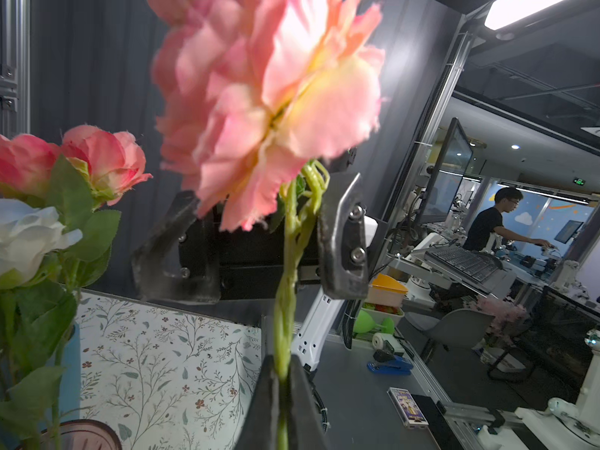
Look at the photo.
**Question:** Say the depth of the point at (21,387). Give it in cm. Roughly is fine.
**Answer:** 15 centimeters

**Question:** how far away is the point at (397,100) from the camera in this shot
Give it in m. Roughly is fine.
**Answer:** 0.70 meters

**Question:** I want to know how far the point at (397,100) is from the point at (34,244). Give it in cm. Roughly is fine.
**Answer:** 77 centimeters

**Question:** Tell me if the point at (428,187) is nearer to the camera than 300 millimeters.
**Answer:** no

